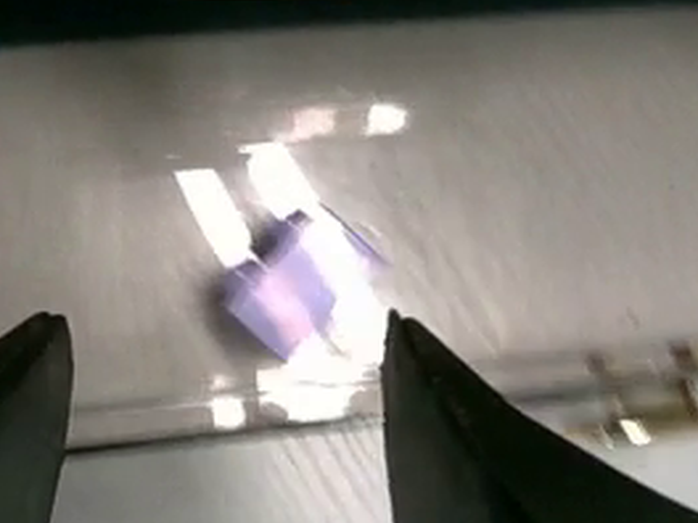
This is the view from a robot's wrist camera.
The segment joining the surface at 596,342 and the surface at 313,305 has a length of eighty-one millimetres.
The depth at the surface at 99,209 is two hundred fifty-six millimetres.
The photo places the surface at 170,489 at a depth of two hundred fifty-six millimetres.
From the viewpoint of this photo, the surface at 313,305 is two hundred forty-seven millimetres away.
